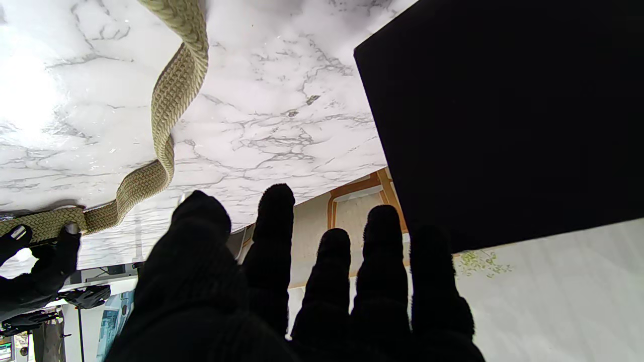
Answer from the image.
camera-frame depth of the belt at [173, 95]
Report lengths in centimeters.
About 17.5cm.

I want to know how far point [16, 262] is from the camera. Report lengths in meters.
About 0.537m.

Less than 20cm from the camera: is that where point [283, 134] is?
No.

